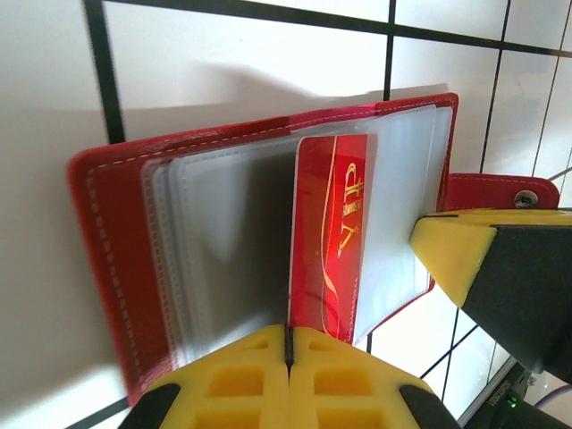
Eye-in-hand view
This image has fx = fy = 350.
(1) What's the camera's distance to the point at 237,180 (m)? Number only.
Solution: 0.098
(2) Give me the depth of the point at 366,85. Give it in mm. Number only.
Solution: 127
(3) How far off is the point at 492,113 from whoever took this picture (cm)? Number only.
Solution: 20.1
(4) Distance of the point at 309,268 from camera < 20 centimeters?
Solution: yes
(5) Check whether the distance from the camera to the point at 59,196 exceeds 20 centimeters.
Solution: no
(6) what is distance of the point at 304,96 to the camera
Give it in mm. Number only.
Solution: 110
